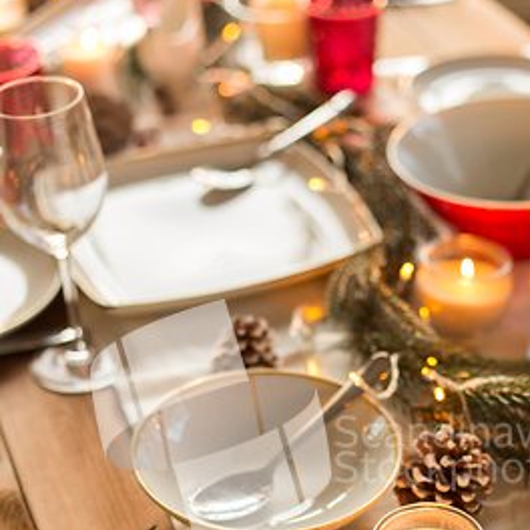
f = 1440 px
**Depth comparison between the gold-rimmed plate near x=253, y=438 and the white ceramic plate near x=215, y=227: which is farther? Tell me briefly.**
The white ceramic plate is the farther one.

